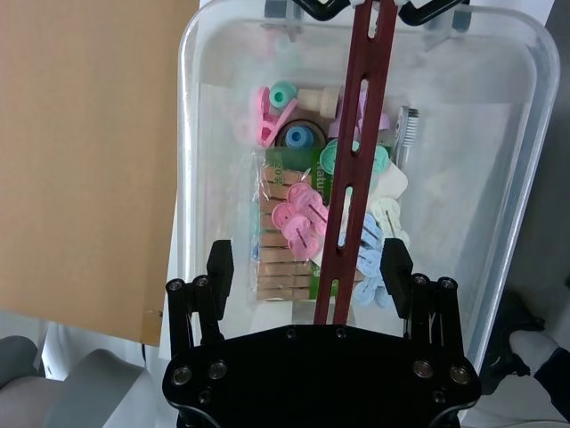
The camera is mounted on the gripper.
### camera to the spot at column 176, row 251 distance pls
Report lengths in centimetres.
about 41.0cm

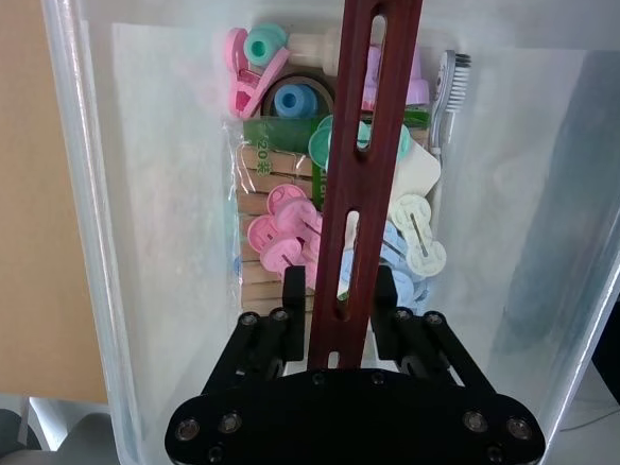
### camera to the spot at column 21, row 27 distance pls
Report lengths in centimetres.
about 29.9cm

